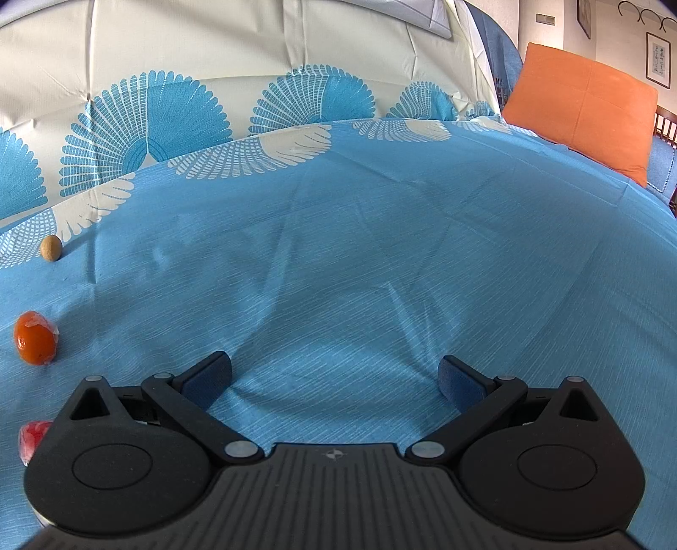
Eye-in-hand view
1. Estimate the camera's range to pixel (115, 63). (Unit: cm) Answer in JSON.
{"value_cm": 27.7}
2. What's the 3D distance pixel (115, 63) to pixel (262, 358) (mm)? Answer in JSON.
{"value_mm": 455}
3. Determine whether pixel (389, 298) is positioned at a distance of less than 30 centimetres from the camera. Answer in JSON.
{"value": true}
